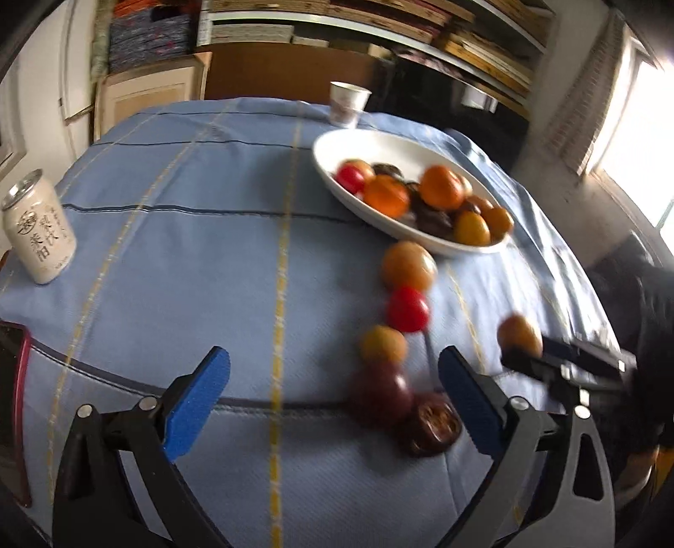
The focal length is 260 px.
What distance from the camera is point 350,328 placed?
174 millimetres

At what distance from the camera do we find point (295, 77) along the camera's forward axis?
94.0 cm

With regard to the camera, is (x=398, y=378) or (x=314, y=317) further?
(x=314, y=317)

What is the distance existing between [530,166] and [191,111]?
177.3cm

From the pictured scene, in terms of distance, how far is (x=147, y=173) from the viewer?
23.7cm

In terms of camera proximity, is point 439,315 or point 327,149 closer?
point 439,315

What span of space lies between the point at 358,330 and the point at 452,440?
9.6cm

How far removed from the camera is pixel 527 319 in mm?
143

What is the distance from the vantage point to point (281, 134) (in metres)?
0.358

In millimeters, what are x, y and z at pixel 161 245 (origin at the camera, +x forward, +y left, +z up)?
(182, 144, 27)

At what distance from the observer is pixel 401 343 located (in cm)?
15.1

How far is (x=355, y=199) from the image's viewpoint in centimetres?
20.6

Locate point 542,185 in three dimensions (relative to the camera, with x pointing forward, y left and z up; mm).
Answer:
(1136, -1288, 568)

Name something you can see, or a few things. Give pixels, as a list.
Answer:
- drink can [38,227]

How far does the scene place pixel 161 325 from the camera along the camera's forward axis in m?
0.143

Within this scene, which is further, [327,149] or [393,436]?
[327,149]

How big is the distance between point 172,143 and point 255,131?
13.4 centimetres

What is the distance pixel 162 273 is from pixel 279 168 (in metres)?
0.184
